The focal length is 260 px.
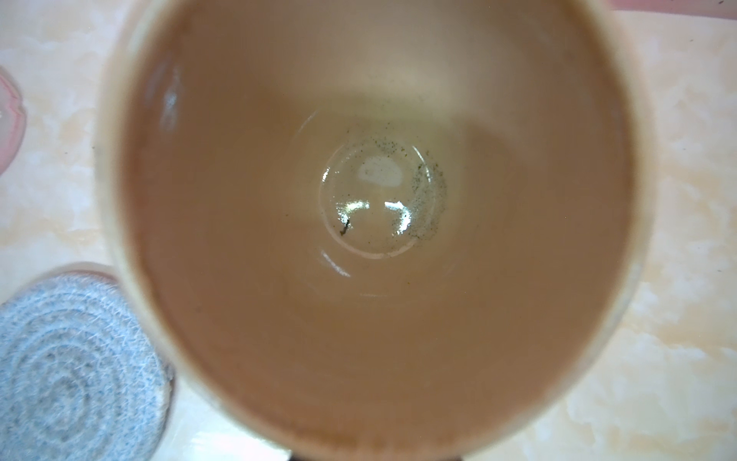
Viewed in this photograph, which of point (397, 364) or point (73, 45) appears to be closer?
point (397, 364)

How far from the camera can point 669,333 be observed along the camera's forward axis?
128 millimetres

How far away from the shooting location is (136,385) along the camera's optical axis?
12.7 centimetres

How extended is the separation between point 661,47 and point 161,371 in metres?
0.295

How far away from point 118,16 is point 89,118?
0.054 meters

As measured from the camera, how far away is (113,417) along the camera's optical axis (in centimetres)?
12.7

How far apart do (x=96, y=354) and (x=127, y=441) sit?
43 mm

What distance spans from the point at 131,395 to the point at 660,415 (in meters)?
0.261

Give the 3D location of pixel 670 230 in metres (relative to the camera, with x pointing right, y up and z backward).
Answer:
(0.150, -0.005, -0.129)

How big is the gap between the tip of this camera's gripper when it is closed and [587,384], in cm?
11.6

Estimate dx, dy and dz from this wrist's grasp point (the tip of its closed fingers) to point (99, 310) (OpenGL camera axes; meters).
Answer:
(-0.135, 0.008, -0.034)

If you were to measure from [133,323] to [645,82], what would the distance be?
0.282 metres

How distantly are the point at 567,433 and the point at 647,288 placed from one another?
3.09 inches

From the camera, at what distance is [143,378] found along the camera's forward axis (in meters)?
0.127

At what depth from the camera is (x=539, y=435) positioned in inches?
5.03

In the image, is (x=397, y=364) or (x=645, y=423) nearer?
(x=397, y=364)

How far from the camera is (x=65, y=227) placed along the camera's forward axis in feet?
0.449

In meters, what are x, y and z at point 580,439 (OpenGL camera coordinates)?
(0.103, -0.102, -0.127)

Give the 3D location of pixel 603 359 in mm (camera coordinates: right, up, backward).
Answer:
(115, -65, -128)

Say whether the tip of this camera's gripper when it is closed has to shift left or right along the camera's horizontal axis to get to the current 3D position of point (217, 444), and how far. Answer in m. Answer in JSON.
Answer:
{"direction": "left", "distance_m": 0.078}

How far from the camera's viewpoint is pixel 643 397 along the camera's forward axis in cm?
12.7

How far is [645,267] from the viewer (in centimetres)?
12.9

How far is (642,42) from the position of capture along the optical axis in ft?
0.433

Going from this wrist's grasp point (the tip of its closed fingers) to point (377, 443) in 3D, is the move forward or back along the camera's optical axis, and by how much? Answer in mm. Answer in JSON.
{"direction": "back", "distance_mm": 37}

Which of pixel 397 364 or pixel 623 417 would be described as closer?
pixel 397 364
